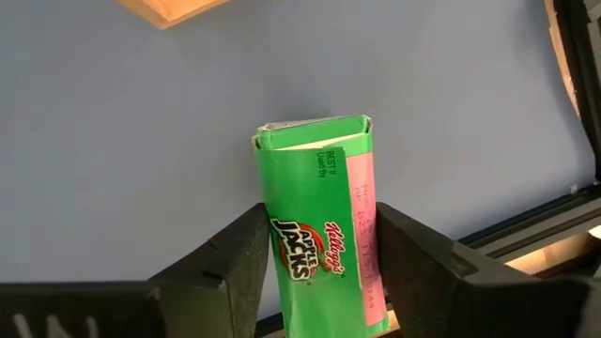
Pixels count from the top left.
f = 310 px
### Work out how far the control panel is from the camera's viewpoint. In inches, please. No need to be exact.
This image doesn't seem to have a control panel in it.

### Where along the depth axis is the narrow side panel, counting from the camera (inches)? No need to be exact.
Roughly 4 inches

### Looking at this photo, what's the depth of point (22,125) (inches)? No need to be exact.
Roughly 8 inches

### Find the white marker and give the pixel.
I'd need a view that shows the white marker, and this one doesn't.

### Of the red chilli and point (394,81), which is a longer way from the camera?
There isn't a red chilli in this view.

